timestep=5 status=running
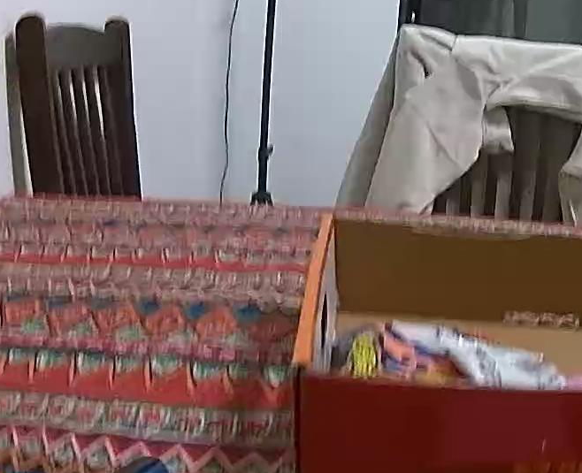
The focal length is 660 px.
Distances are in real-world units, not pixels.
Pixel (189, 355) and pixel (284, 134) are 61.6 in apart.
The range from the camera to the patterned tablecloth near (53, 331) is 16.7 in.
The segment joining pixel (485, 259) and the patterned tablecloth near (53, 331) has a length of 11.8 in.
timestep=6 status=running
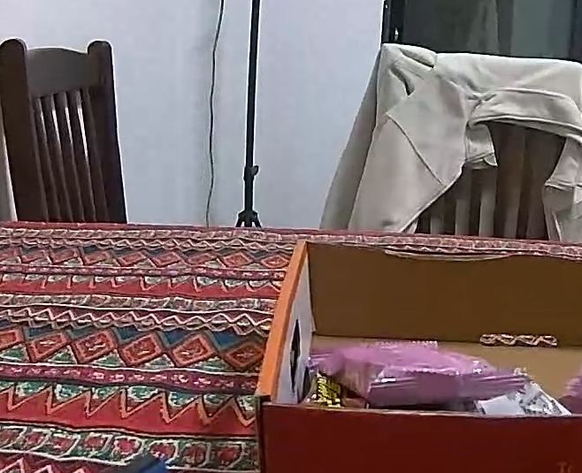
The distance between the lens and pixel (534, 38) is 79.5 in.
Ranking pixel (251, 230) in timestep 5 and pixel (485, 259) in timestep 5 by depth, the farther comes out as pixel (251, 230) in timestep 5.
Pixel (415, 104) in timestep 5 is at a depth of 48.2 in.
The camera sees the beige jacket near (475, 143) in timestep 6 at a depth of 48.7 in.
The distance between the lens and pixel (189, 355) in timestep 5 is 15.6 in.
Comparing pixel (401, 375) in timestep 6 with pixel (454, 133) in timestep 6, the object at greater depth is pixel (454, 133) in timestep 6.
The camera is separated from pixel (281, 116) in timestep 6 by 75.0 in.
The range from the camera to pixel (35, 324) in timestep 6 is 18.8 in.
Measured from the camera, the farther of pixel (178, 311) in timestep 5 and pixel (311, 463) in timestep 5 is pixel (178, 311) in timestep 5.
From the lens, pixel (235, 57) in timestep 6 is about 71.8 in away.
